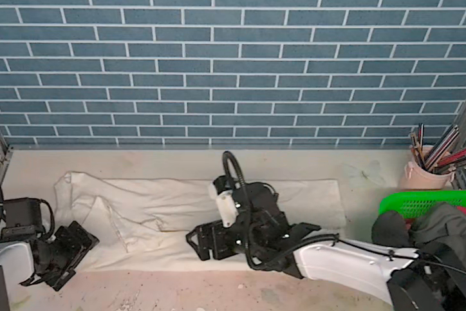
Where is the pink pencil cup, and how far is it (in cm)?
(413, 177), 106.5 cm
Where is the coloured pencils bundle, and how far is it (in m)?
(443, 153), 1.071 m
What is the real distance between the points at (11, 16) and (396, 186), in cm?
95.7
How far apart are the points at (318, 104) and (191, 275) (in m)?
0.524
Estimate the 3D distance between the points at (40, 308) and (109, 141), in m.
0.487
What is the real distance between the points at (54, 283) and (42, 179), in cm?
35.6
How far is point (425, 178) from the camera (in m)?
1.057
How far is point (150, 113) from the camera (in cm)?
119.1
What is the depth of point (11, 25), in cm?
100.1
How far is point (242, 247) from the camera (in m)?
0.824
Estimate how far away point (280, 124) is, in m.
1.211
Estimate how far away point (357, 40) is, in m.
1.029
